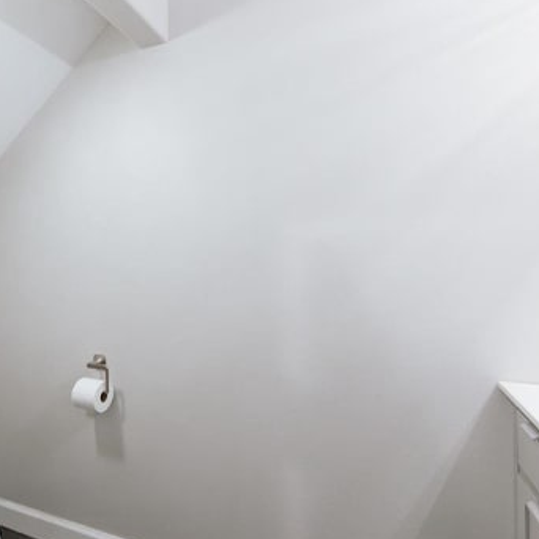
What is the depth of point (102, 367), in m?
2.03
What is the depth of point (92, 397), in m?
1.97
